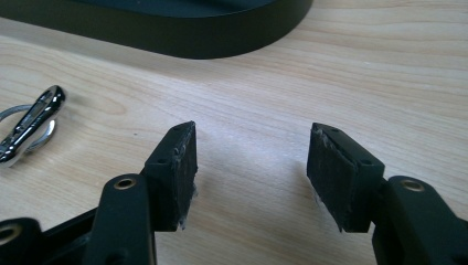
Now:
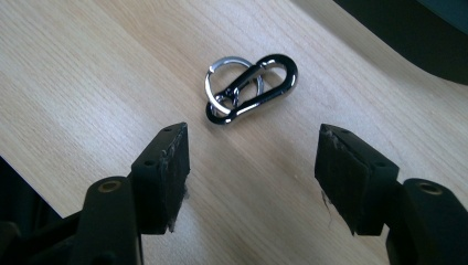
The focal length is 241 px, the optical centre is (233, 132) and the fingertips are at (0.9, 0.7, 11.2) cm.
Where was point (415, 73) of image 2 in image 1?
[187, 63]
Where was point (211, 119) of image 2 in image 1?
out of view
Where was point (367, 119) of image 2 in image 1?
[155, 110]
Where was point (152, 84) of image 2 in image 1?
out of view
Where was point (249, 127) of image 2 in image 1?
[42, 156]
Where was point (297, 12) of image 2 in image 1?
[82, 59]
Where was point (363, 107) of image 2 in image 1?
[150, 102]
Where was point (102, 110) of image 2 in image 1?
out of view
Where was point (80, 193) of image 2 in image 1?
out of view
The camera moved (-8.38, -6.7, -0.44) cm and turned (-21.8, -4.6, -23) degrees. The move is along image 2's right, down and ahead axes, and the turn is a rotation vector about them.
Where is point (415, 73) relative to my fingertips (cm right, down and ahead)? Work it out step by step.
In image 1: (187, 63)
Lens distortion: small
Without the rotation = (187, 63) rotated by (21.8, 4.6, 23) degrees = (257, -64)
Parallax in x = 257 - 415 = -158 px
Pixels from centre = 257 - 233 = 24 px
Depth = (focal length × move right - pixels from centre × move ahead) / parallax = (241 × (-8.38) - 24 × (-0.44)) / (-158) = (-2019.58 - (-10.56)) / (-158) = -2009.02 / (-158) = 12.7 cm
Right of the camera = (x - centre x) × depth / focal length = (415 - 233) × 12.7 / 241 = 9.6 cm
Down from the camera = (y - centre y) × depth / focal length = (73 - 132) × 12.7 / 241 = -3.1 cm
From the fingertips = (right, down, depth) - fingertips = (9.6, -3.1, 12.7) - (0.9, 0.7, 11.2) = (8.7, -3.8, 1.5) cm
Between the fingers? no
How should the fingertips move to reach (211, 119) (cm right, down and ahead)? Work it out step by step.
In image 1: out of view, so can't triangulate
Estimated depth ≈ 11.8 cm
Right of the camera = (x - centre x) × depth / focal length = (211 - 233) × 11.8 / 241 = -1.1 cm
Down from the camera = (y - centre y) × depth / focal length = (119 - 132) × 11.8 / 241 = -0.6 cm
From the fingertips = (right, down, depth) - fingertips = (-1.1, -0.6, 11.8) - (0.9, 0.7, 11.2) = (-2.0, -1.3, 0.6) cm
Between the fingers? maybe
